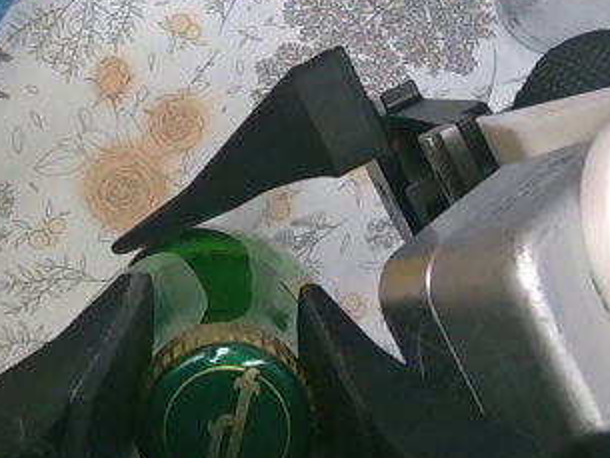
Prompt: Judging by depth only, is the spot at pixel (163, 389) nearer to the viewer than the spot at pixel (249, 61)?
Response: yes

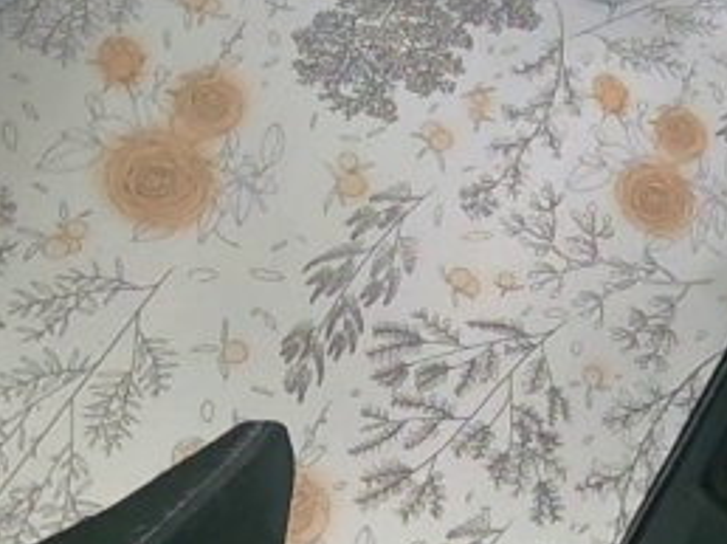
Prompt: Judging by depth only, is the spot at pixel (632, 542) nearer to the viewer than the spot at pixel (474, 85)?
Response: yes

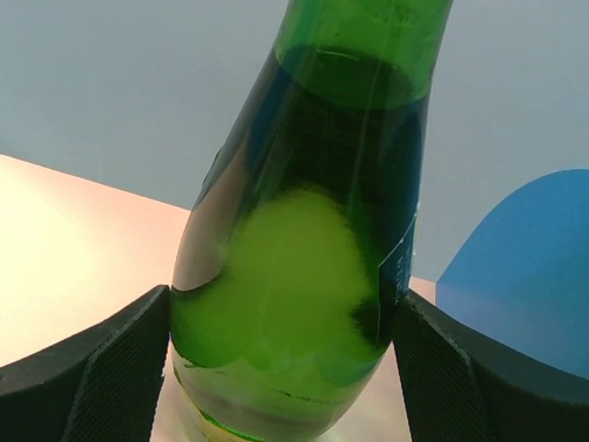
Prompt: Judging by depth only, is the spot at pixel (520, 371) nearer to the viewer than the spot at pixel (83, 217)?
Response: yes

